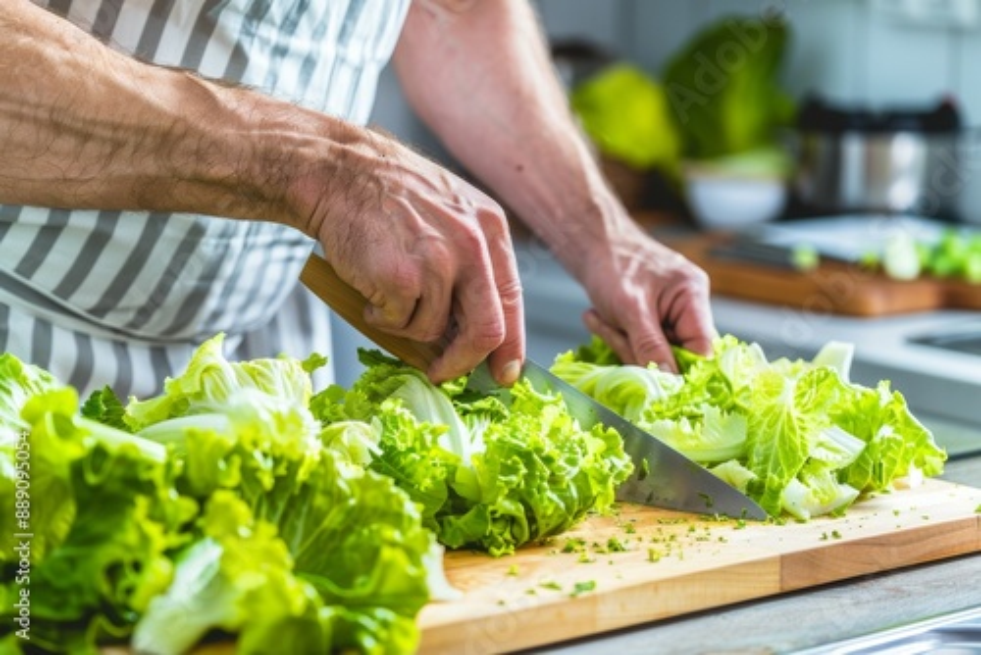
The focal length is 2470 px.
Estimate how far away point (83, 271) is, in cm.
183.6
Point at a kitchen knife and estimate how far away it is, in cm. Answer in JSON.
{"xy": [642, 450], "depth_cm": 164.9}
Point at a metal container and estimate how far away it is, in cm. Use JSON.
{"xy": [879, 159], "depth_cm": 306.0}
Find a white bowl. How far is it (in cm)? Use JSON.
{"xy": [732, 199], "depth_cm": 320.5}
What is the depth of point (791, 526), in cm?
159.8
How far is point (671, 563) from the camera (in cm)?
151.2
